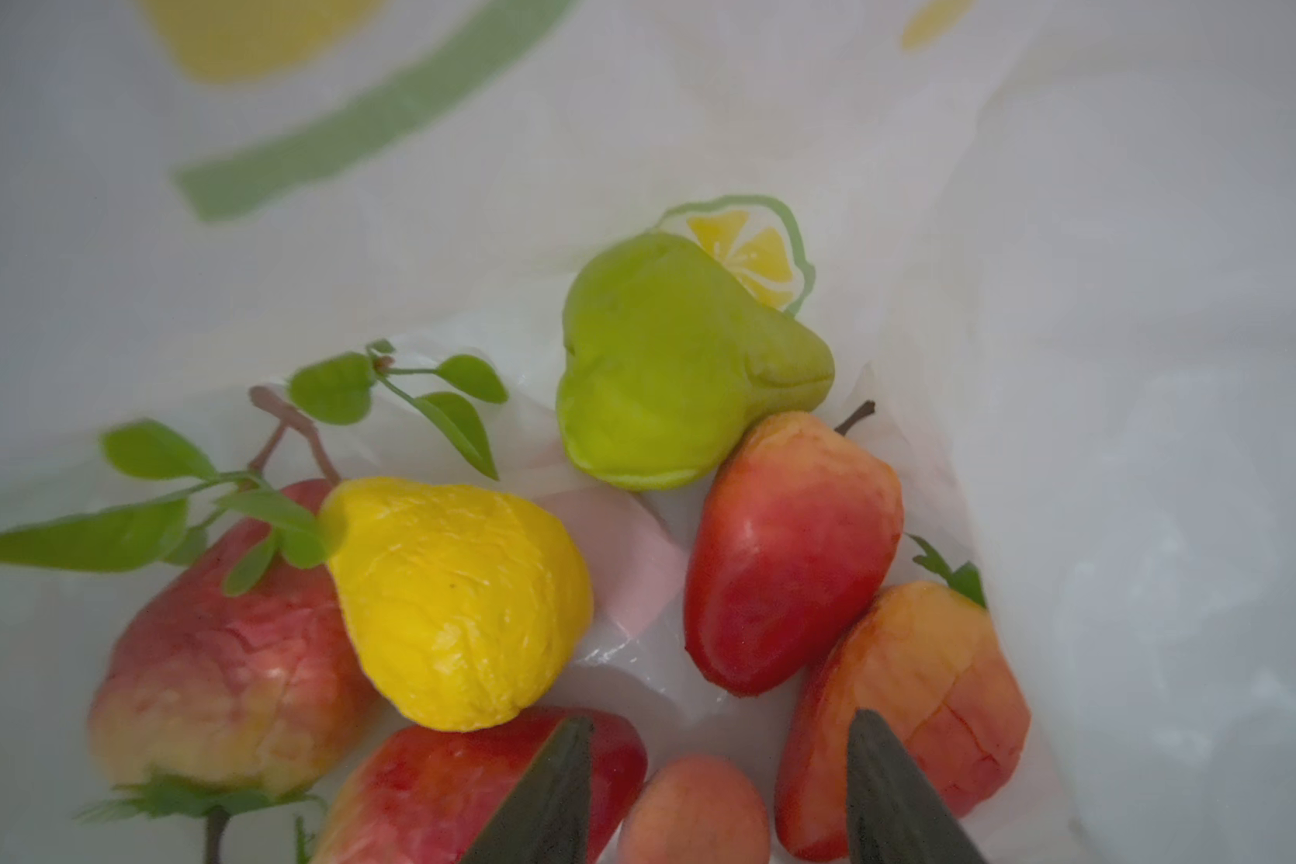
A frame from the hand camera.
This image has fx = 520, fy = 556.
Suppose the red fruit at (802, 515) and the yellow lemon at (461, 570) switched positions. On which side of the yellow lemon would the red fruit at (802, 515) then be, left or right? Answer in JSON.

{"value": "left"}

On a mirror-reversed display of this view, which side of the yellow lemon would the green fruit at (683, 359) show up on, right or left? Answer in JSON.

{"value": "left"}

Turn the image a quarter turn counterclockwise. Which of the red fruit at (802, 515) or the green fruit at (683, 359) would then be further right? Answer in JSON.

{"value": "the red fruit"}

